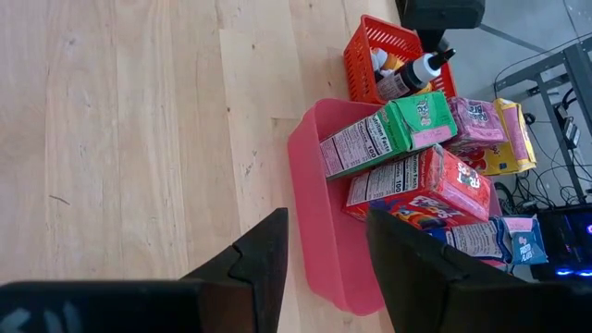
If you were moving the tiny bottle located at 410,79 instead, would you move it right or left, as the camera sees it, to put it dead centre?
Left.
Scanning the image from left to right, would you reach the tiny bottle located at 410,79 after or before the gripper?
After.
